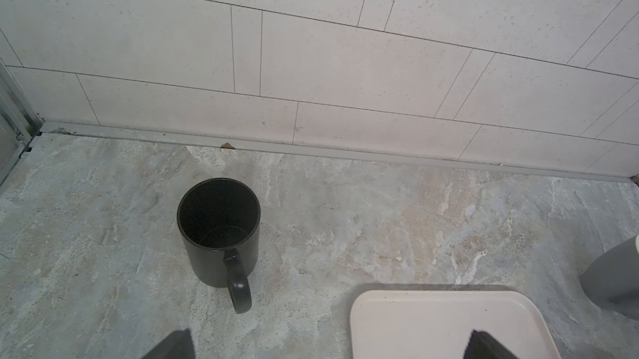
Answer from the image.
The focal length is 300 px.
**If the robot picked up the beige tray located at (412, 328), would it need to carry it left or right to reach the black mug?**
left

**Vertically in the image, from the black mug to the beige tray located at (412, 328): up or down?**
down

